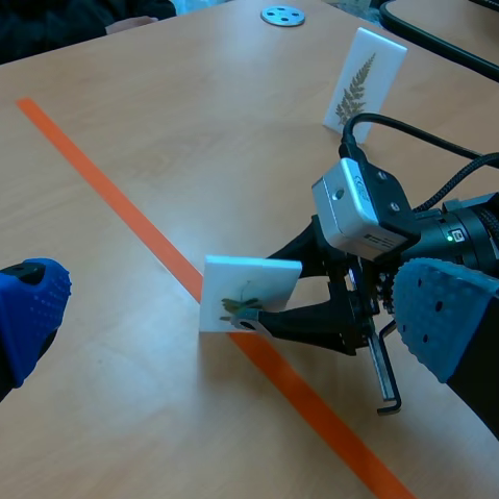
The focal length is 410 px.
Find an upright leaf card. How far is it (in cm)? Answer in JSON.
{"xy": [249, 292], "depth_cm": 27.4}
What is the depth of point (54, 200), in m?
0.400
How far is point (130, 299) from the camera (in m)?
0.339
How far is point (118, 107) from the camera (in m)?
0.500
